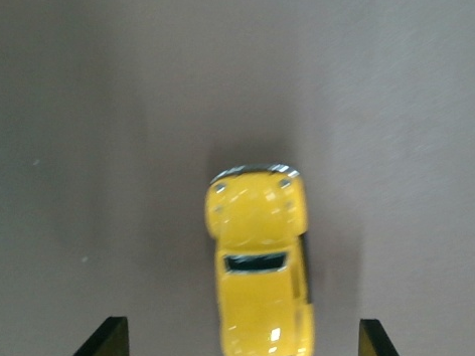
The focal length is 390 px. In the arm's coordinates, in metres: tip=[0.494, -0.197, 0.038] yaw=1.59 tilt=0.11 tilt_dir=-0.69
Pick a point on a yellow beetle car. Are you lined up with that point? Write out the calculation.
Yellow beetle car: pixel (257, 204)
Going straight down, the gripper lands at: (248, 314)
Gap right in the picture ≈ 0.004 m
Gap up in the picture ≈ 0.049 m
Picture right, in the arm's axes = (cos(yaw), sin(yaw)) = (cos(1.59), sin(1.59)) = (-0.019, 1.000)
Picture up, in the arm's axes = (-sin(yaw), cos(yaw)) = (-1.000, -0.019)
Move = gap right * picture right + gap up * picture up = 0.004 * (-0.019, 1.000) + 0.049 * (-1.000, -0.019) = (-0.049, 0.003) m
Goal = tip + move = (0.494, -0.197) + (-0.049, 0.003) = (0.445, -0.194) m
Length of the move = sqrt((-0.049)^2 + 0.003^2) = 0.049 m
Lined up (within 0.02 m)? 0.049 >= 0.02, so no
